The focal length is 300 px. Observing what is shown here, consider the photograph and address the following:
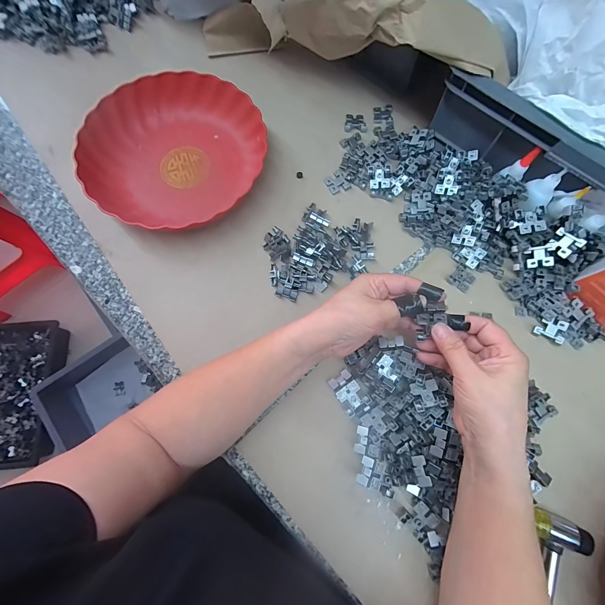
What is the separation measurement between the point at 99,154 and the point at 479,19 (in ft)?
1.60

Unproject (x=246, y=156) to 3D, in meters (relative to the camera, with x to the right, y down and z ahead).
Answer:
(-0.081, -0.214, 0.440)

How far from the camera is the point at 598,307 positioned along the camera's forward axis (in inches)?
14.46

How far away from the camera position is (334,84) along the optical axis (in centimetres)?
49.0

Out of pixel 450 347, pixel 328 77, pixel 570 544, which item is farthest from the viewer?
pixel 328 77

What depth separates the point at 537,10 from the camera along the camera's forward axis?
31.3 cm

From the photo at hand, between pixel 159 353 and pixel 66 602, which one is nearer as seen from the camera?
pixel 66 602

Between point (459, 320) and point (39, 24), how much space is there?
30.94 inches

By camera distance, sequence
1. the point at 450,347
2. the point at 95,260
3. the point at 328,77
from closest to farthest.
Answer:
the point at 450,347 → the point at 95,260 → the point at 328,77

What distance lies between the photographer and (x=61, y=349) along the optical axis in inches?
44.66

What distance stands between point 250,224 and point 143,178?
17.6 cm

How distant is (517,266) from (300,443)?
34.6cm

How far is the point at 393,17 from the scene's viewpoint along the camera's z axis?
329 mm

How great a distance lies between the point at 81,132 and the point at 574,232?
0.64m

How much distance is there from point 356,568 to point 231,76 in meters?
0.69

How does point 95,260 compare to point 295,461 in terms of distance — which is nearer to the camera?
point 295,461

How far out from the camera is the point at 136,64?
52.1 cm

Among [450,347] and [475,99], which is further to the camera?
[475,99]

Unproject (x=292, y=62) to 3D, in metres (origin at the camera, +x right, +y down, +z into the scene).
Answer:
(-0.017, -0.405, 0.505)

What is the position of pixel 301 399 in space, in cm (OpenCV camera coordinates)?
(0.0, 11.4, 35.8)

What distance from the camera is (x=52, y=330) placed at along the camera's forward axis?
114.9 cm

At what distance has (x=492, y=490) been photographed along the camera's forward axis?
0.24m

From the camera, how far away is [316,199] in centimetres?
43.0
